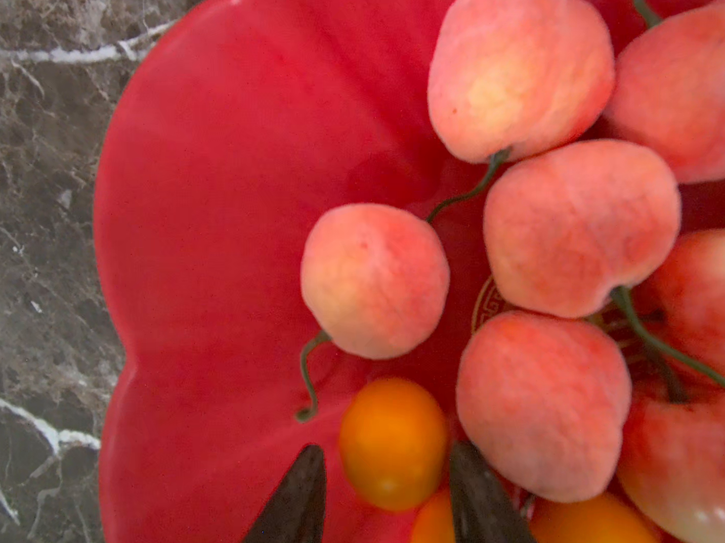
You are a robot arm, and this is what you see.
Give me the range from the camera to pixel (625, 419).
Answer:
0.074 m
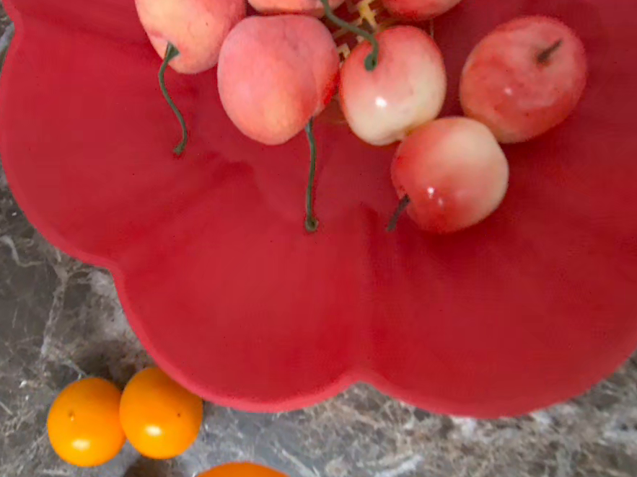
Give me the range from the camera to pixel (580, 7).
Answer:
0.182 m
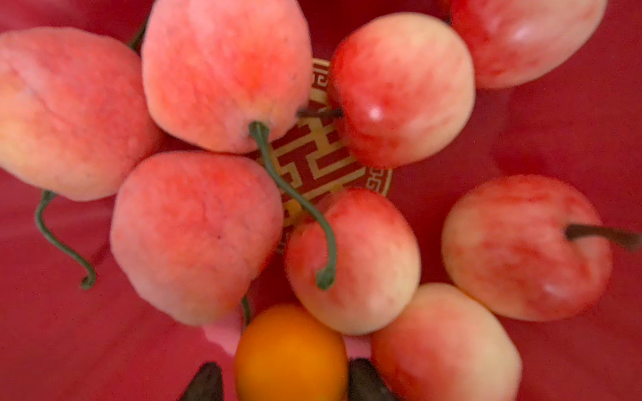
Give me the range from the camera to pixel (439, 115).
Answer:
0.073 m
